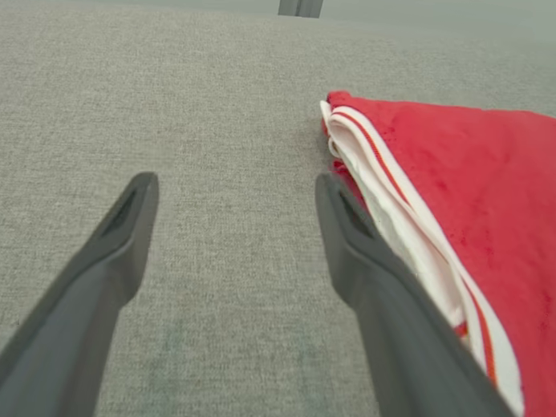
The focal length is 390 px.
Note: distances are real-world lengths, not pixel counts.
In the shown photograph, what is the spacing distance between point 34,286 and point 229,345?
79 mm

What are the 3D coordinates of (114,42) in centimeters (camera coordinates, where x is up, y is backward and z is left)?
(12.6, -27.2, 12.2)

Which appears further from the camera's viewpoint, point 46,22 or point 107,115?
point 46,22

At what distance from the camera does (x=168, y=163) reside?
0.20 metres

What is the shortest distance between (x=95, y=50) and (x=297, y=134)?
0.16 meters

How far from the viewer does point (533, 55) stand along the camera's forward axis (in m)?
0.38

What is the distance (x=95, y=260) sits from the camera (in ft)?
0.24

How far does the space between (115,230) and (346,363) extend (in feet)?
0.35

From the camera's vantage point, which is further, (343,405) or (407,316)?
(343,405)

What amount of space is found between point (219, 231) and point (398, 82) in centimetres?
19.0

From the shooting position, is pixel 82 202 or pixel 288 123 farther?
pixel 288 123

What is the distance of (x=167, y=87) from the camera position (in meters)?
0.24

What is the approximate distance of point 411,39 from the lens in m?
0.36

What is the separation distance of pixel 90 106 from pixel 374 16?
1.994 ft

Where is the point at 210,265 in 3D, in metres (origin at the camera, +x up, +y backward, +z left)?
(-0.023, -0.167, 0.028)

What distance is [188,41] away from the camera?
0.29 metres

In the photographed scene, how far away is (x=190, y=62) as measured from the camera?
0.870ft

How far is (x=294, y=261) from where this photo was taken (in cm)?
17.6

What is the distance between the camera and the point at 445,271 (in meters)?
0.16

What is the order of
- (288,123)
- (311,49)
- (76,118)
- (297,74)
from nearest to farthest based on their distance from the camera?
1. (76,118)
2. (288,123)
3. (297,74)
4. (311,49)

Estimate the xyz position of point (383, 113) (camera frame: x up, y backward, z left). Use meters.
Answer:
(0.051, -0.210, -0.055)

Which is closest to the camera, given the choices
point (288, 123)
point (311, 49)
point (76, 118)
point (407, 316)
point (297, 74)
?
point (407, 316)
